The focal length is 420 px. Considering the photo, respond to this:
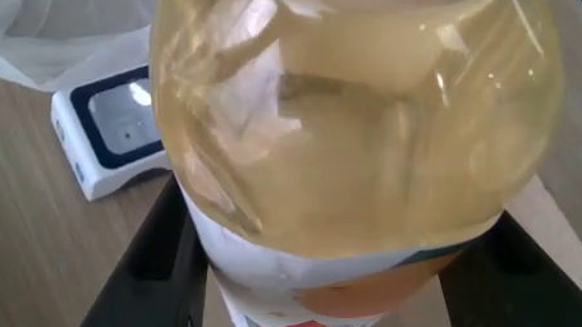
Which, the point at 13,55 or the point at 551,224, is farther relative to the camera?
the point at 13,55

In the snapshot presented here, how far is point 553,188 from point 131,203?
0.345m

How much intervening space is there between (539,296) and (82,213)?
386mm

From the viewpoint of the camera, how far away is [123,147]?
362 mm

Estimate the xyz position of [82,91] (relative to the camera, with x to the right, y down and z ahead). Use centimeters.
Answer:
(-18.6, -6.5, 36.7)

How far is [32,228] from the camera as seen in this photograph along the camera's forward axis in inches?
14.05

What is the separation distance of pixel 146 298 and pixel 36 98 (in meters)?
0.408

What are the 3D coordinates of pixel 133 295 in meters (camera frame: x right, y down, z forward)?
(-0.028, 0.024, 0.074)

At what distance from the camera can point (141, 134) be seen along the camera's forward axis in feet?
1.219

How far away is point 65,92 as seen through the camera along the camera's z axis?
1.185 ft

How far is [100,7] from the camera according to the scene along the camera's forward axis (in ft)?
1.522

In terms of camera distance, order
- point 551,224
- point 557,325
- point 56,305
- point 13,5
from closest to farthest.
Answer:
point 557,325 < point 551,224 < point 56,305 < point 13,5

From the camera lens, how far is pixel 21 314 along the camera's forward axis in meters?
0.329

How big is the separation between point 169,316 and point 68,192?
14.26 inches

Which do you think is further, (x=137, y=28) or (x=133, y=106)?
(x=137, y=28)

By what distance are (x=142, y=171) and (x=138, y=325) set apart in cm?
33.9

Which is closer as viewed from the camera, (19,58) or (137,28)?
(19,58)

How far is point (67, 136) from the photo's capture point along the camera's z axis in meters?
0.361

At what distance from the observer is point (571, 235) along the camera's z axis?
0.242 metres

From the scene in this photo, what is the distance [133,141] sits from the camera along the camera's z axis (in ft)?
1.203

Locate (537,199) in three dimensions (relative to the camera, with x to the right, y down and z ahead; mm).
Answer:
(146, 22, 252)

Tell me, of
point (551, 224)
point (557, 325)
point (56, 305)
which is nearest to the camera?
point (557, 325)

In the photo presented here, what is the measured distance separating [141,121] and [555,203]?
0.323 meters
